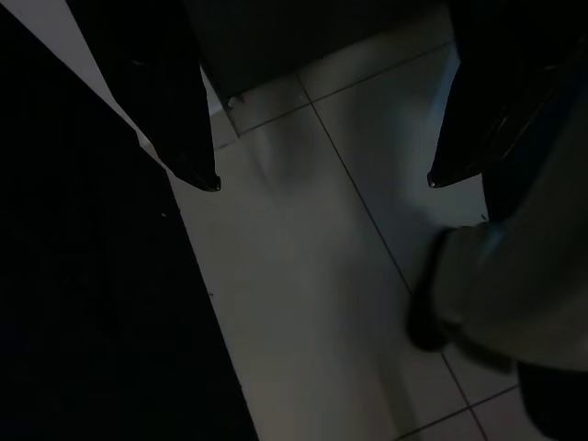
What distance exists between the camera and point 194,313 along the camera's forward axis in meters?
0.583

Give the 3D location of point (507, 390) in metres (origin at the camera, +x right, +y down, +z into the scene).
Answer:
(0.298, 0.227, 0.507)

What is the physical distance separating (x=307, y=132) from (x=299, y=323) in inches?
13.02

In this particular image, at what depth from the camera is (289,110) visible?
671 mm

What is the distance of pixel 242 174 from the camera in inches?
25.47

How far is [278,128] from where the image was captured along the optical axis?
663 millimetres

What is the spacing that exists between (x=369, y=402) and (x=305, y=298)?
17.8 cm

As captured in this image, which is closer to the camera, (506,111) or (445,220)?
(506,111)

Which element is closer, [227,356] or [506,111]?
[506,111]

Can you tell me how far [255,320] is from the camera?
0.579m

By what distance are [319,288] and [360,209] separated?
14.7 centimetres

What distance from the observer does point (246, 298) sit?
0.589 meters

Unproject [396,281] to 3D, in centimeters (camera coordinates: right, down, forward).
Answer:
(15.9, 8.4, 56.9)

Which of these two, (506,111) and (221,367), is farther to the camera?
(221,367)

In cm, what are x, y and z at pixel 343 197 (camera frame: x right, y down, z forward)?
(8.1, -5.0, 61.3)

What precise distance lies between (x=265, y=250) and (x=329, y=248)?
0.106 meters

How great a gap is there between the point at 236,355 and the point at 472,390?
0.350 m

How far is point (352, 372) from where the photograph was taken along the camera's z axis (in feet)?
1.777

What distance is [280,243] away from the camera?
1.987 feet

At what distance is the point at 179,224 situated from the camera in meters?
0.645

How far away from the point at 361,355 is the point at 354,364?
0.017 meters
